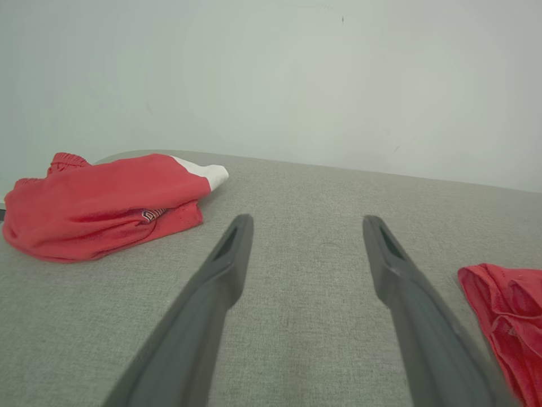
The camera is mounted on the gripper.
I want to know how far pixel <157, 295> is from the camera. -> 236 mm or so.
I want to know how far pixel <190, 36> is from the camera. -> 565 mm or so.
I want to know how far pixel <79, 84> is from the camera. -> 628 mm or so.
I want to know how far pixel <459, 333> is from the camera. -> 59 mm or so.
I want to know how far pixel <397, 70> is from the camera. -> 565 mm or so.
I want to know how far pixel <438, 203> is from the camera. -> 380 mm or so.
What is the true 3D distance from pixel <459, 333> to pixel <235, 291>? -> Around 61 mm.
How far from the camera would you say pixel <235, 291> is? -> Somewhere near 89 mm.
